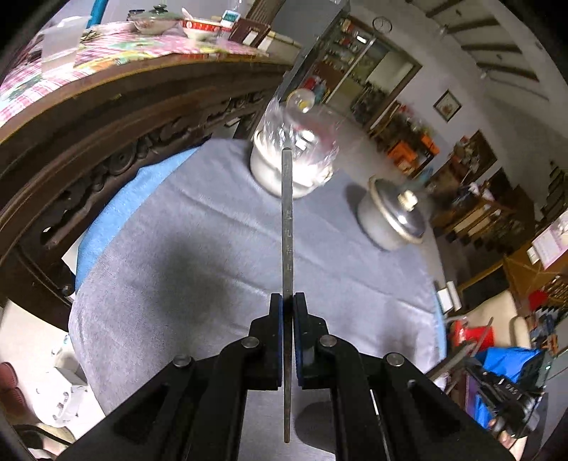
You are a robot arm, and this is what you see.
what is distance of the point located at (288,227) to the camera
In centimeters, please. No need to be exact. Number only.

12

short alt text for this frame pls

Gripper holding thin stick above cloth-covered table

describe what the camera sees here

A black gripper holds a long thin stick upright over a grey-covered table with a lidded pot and a plastic-covered white container, in a cluttered room.

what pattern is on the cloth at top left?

pink and white checks

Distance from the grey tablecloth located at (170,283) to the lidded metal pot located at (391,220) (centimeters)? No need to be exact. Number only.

46

